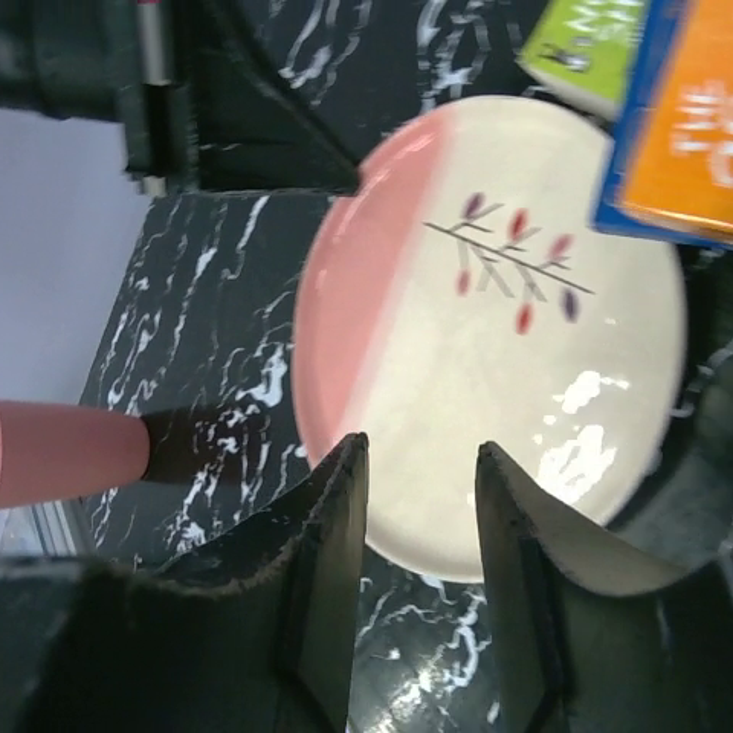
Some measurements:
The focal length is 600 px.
Operator: Check which is nearer my gripper tips — the pink-and-cream plate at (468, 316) or the pink cup.
Robot: the pink-and-cream plate
